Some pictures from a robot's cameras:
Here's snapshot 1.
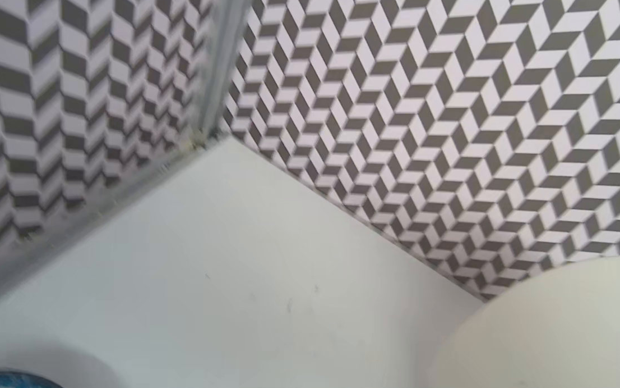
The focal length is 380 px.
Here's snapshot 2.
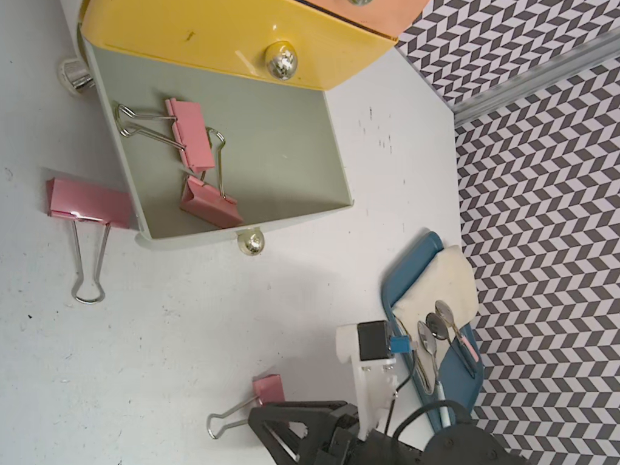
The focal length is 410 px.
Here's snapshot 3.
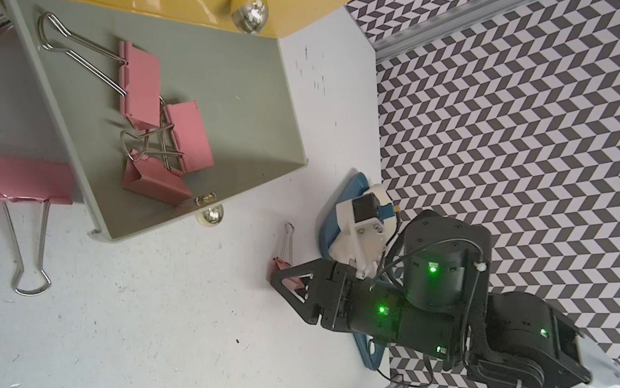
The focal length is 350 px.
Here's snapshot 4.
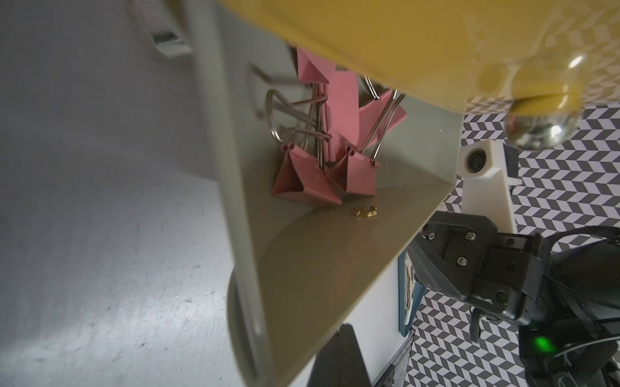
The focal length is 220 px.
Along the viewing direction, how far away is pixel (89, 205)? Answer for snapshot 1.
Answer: 44.3 centimeters
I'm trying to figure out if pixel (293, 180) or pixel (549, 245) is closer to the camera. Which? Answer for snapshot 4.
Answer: Pixel (293, 180)
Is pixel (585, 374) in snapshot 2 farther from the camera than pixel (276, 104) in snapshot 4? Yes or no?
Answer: Yes
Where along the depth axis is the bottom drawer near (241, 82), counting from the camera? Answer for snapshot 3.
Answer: 33.6 centimeters
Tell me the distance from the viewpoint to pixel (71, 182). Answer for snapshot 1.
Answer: 41.2 centimeters
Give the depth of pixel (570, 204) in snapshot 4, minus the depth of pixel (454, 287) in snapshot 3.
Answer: 25.6 centimeters
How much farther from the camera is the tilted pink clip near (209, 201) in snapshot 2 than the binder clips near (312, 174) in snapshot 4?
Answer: 22.5 centimeters
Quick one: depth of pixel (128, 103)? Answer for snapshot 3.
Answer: 26.7 centimeters
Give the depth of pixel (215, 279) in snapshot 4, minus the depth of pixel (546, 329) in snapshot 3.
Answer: -15.1 centimeters
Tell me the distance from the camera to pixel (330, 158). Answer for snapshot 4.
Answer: 14.8 centimeters
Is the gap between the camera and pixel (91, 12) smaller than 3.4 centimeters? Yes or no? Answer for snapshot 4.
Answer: No
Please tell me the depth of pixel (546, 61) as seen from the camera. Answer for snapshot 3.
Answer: 76.7 centimeters
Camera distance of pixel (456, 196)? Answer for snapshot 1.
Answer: 49.8 centimeters
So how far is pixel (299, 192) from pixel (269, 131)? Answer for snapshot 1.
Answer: 9.7 centimeters
